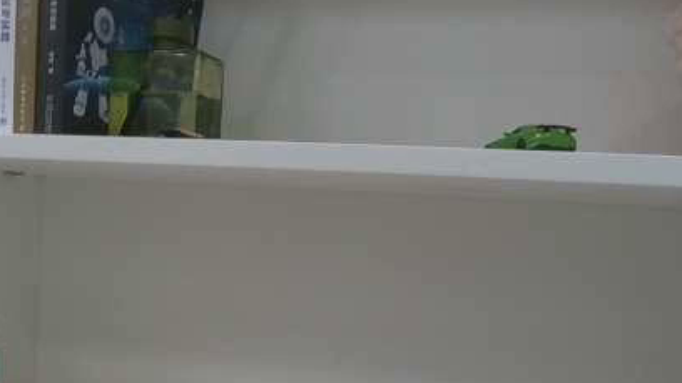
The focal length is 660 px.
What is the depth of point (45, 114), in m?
0.525
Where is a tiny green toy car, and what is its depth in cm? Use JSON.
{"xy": [535, 139], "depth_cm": 43.0}
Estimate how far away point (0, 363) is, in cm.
69.9
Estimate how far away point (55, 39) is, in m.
0.520
